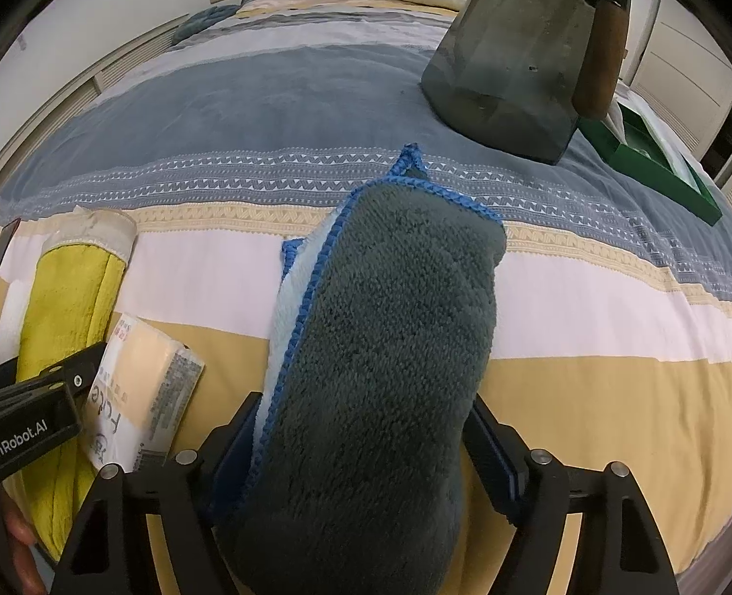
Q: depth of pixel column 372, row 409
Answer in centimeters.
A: 7.6
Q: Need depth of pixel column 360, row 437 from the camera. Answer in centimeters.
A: 7.3
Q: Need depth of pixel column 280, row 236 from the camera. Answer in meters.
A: 0.182
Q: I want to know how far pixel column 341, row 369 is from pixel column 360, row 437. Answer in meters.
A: 0.020
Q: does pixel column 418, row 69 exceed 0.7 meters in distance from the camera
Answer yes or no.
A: No.
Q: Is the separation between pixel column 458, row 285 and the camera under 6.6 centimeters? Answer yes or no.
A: No.
